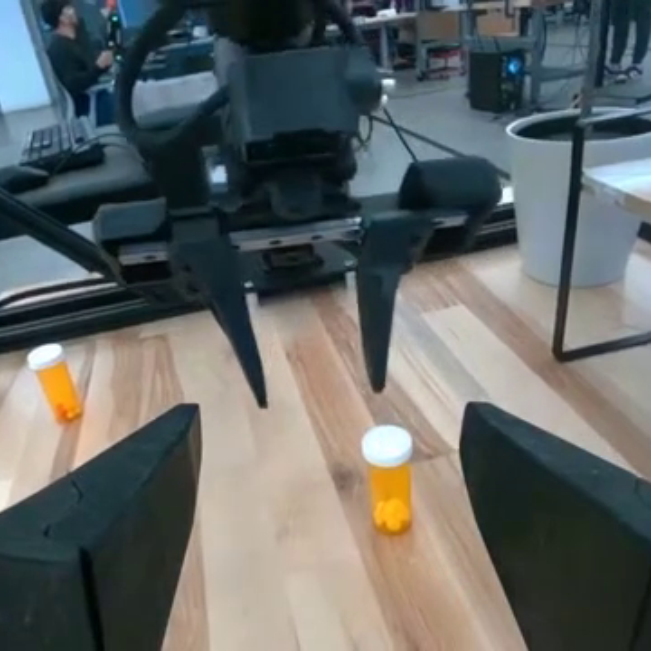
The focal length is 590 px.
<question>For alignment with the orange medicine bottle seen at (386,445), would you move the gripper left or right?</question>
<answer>right</answer>
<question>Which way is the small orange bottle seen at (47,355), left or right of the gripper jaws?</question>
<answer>left</answer>
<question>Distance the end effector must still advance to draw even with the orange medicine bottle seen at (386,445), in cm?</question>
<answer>17.3</answer>
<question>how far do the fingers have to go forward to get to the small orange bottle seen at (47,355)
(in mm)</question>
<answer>329</answer>
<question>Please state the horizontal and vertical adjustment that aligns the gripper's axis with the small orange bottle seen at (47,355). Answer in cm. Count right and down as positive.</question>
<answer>[-19.3, 12.6]</answer>
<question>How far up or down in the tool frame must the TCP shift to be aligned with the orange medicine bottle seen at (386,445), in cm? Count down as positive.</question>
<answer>11.1</answer>
